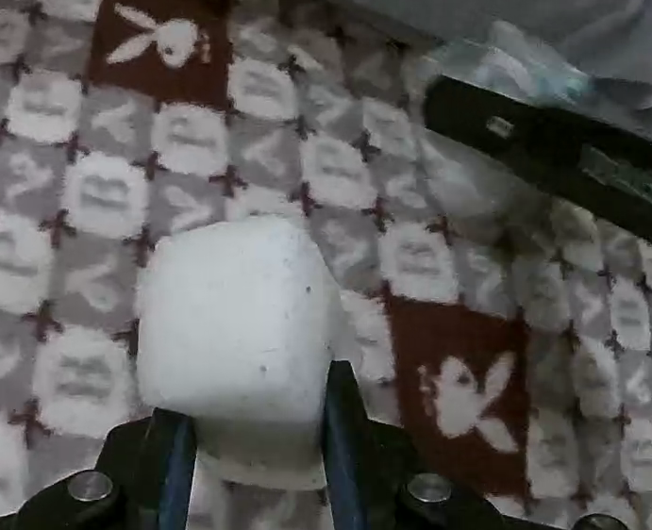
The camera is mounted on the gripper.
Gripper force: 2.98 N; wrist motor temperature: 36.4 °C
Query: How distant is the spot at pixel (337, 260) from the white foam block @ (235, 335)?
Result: 8.6 centimetres
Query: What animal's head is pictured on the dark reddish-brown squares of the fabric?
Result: A rabbit
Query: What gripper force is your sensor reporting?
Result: 2.98 N
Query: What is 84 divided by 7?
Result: 12
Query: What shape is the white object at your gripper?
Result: It is a chunky block with rounded corners and edges.
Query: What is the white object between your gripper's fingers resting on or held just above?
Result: The patterned fabric
